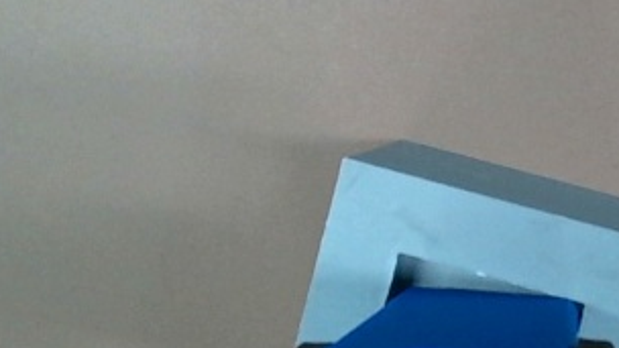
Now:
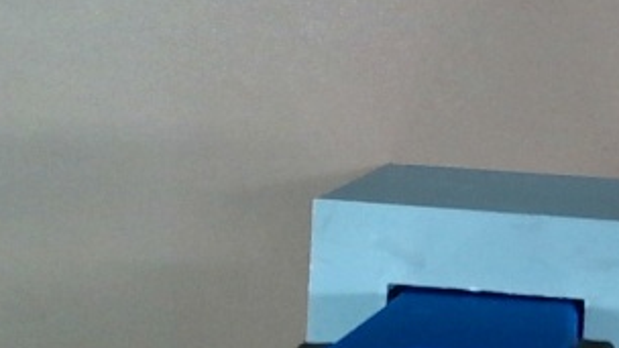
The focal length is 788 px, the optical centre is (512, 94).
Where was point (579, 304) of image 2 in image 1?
[579, 307]
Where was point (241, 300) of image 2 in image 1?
[231, 245]
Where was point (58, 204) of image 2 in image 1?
[68, 117]
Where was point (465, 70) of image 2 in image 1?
[495, 64]
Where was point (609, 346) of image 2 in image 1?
on the gripper
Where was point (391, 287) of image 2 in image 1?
[400, 258]
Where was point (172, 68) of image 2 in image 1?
[209, 5]
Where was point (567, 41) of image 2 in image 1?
[599, 56]
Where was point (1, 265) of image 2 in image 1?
out of view
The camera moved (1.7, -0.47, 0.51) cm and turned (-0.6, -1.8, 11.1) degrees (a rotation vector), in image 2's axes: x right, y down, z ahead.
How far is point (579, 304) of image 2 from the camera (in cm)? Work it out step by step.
In image 1: (579, 307)
Lens distortion: small
Corrected for the turn = (579, 307) rotated by (0.6, 1.8, -11.1) degrees = (643, 280)
Disparity in x = 643 - 579 = 64 px
Pixels from centre = 643 - 512 = 131 px
Depth = (focal length × move right - pixels from centre × move ahead) / disparity = (788 × 1.7 - 131 × 0.51) / 64 = (1339.6 - 66.81) / 64 = 1272.79 / 64 = 19.9 cm
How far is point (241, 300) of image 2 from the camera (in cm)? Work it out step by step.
In image 1: (231, 245)
Lens distortion: small
Corrected for the turn = (231, 245) rotated by (0.6, 1.8, -11.1) degrees = (292, 283)
Disparity in x = 292 - 241 = 51 px
Pixels from centre = 292 - 512 = -220 px
Depth = (focal length × move right - pixels from centre × move ahead) / disparity = (788 × 1.7 - (-220) × 0.51) / 51 = (1339.6 - (-112.2)) / 51 = 1451.8 / 51 = 28.5 cm
